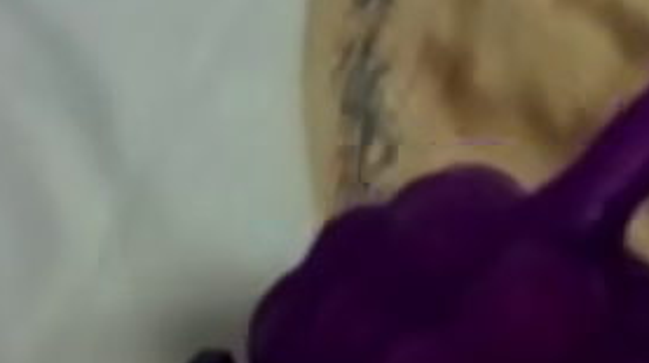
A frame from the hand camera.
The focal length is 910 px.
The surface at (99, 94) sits 38cm from the camera.
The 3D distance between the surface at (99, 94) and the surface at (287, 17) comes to 9cm.
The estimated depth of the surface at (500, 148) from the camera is 31cm.
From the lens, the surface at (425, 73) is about 32cm away.
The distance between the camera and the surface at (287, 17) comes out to 34cm.
